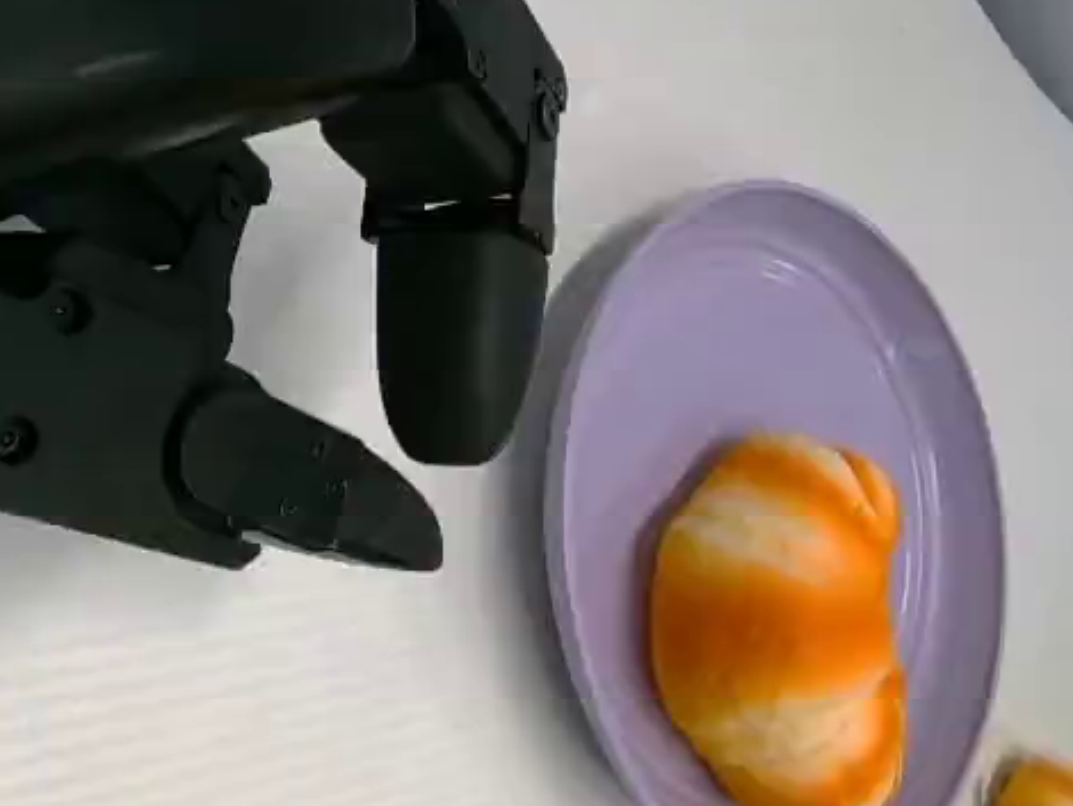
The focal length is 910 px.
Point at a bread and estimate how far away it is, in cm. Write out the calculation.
Position in the image: (777, 674)
Opposite edges: (651, 635), (893, 635)
Apparent size = 893 - 651 = 242 px
Real size ~ 5.8 cm
Distance from the camera = focal length * real size / apparent size = 910 * 5.8 / 242 = 21.8 cm
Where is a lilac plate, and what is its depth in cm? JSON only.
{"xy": [763, 309], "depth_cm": 28.5}
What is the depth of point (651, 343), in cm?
25.6
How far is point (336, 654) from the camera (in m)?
0.20
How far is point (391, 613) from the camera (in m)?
0.21
